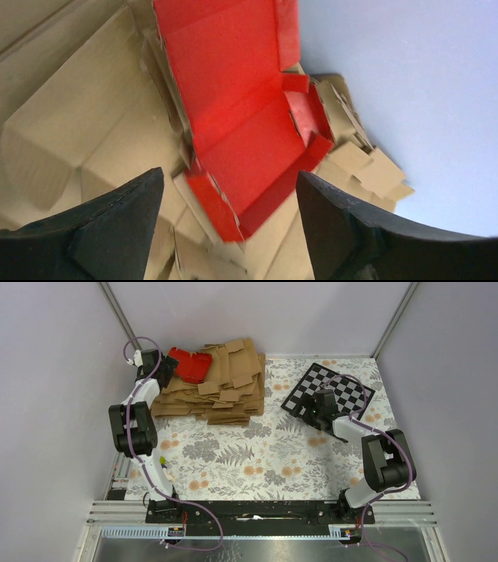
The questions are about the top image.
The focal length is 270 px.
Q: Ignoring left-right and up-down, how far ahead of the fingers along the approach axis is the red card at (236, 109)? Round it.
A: 10 cm
